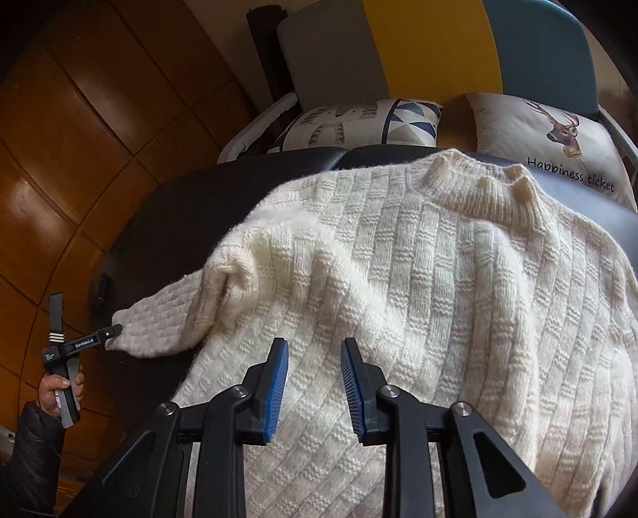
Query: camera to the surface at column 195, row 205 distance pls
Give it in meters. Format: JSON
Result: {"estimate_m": 0.482}
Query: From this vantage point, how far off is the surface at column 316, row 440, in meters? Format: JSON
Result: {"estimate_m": 0.143}
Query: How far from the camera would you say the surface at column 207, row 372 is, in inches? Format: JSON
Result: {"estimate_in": 8.1}
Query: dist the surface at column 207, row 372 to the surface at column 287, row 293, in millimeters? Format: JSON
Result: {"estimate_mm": 110}
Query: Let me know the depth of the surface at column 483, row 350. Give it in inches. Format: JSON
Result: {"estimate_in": 5.0}
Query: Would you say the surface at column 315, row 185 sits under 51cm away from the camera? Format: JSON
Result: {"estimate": true}
